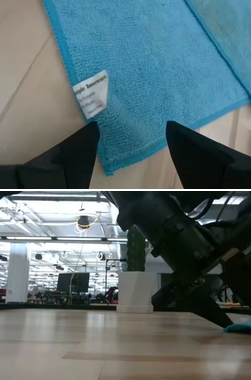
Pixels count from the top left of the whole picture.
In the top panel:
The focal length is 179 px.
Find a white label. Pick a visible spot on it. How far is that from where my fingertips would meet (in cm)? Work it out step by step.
Where the fingertips would meet: pixel (130, 129), depth ≈ 11.0 cm
White label: pixel (91, 95), depth ≈ 10.6 cm
Forward = object depth - fingertip depth = 10.6 - 11.0 = -0.4 cm
Right of the fingertips ≈ -2.3 cm
Down from the fingertips ≈ -2.1 cm
Distance = sqrt(forward^2 + right^2 + down^2) = sqrt((-0.4)^2 + (-2.3)^2 + (-2.1)^2) = 3.1 cm
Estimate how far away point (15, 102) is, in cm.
8.9
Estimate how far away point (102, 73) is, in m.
0.113
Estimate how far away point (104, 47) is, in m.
0.117
